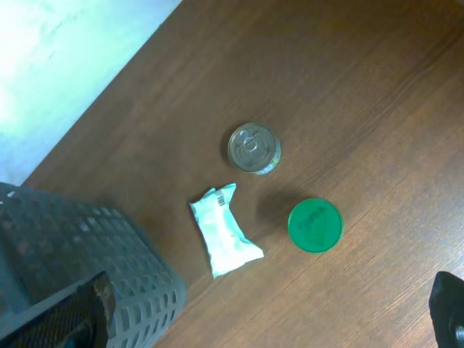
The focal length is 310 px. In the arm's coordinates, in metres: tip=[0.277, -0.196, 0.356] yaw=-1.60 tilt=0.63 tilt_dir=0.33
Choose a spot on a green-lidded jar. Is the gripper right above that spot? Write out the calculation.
Green-lidded jar: pixel (316, 223)
Spot straight below the gripper: (334, 240)
Gap right in the image ≈ -0.022 m
Gap up in the image ≈ 0.019 m
Image right, in the arm's axes = (cos(yaw), sin(yaw)) = (cos(-1.60), sin(-1.60)) = (-0.029, -1.000)
Image up, in the arm's axes = (-sin(yaw), cos(yaw)) = (1.000, -0.029)
Move = gap right × image right + gap up × image up = -0.022 × (-0.029, -1.000) + 0.019 × (1.000, -0.029) = (0.020, 0.021) m
New position = tip + move = (0.277, -0.196) + (0.020, 0.021) = (0.297, -0.175) m
Length of the move = √(0.020² + 0.021²) = 0.029 m
Lined up (within 0.02 m)? 0.029 ≥ 0.02, so no
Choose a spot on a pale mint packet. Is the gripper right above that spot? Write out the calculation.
Pale mint packet: pixel (232, 250)
Spot straight below the gripper: (334, 240)
Gap right in the image ≈ -0.149 m
Gap up in the image ≈ -0.020 m
Image right, in the arm's axes = (cos(yaw), sin(yaw)) = (cos(-1.60), sin(-1.60)) = (-0.029, -1.000)
Image up, in the arm's axes = (-sin(yaw), cos(yaw)) = (1.000, -0.029)
Move = gap right × image right + gap up × image up = -0.149 × (-0.029, -1.000) + (-0.020) × (1.000, -0.029) = (-0.016, 0.150) m
New position = tip + move = (0.277, -0.196) + (-0.016, 0.150) = (0.261, -0.046) m
Length of the move = √((-0.016)² + 0.150²) = 0.151 m
Lined up (within 0.02 m)? 0.151 ≥ 0.02, so no
